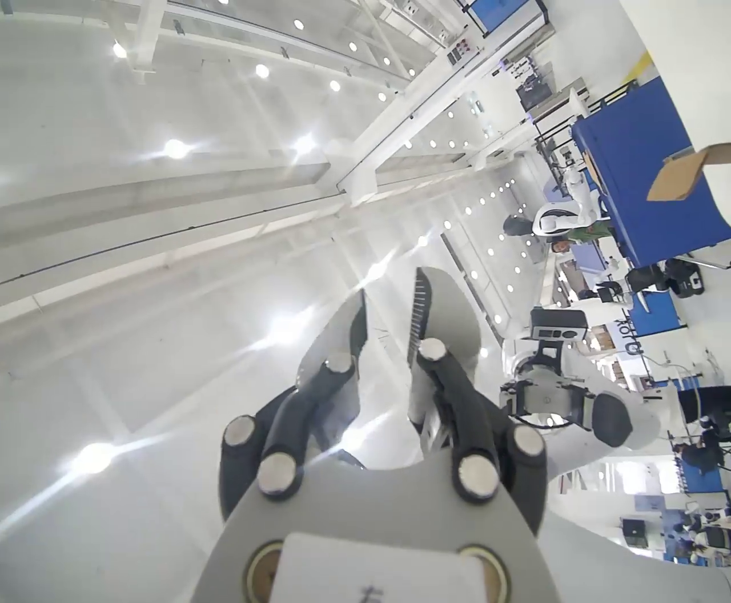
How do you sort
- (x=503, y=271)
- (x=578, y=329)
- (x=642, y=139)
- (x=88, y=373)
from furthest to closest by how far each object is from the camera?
(x=503, y=271), (x=88, y=373), (x=642, y=139), (x=578, y=329)

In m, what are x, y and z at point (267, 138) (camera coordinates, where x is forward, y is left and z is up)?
(4.244, 1.708, 2.417)

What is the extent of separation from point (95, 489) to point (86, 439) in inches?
22.79

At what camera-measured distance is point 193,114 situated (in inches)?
138.71

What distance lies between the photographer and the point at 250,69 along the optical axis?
4131 millimetres

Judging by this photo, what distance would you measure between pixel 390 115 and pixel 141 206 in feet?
13.26

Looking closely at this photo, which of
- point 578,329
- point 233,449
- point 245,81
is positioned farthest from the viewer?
point 245,81

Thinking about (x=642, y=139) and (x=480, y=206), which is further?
(x=480, y=206)

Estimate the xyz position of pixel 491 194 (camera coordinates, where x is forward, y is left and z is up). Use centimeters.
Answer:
(740.2, -314.1, 259.3)

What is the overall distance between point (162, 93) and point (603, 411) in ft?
16.48

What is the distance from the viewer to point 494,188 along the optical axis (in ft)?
24.58

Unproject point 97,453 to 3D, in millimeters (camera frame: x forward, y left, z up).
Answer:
(2914, 3307, -1919)

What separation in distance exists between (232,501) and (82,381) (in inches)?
183.97

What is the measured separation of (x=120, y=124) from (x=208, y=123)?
1.05 m

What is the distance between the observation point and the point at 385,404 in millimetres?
4387

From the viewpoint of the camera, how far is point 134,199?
129.24 inches

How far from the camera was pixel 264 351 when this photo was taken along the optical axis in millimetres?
4096

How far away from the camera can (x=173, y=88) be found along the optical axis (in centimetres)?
335.6

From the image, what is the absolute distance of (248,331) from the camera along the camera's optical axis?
13.233ft

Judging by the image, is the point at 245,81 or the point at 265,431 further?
the point at 245,81

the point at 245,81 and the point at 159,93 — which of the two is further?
the point at 245,81

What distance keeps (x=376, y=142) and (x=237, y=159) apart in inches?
90.14

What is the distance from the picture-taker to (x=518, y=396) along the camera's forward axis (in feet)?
1.20
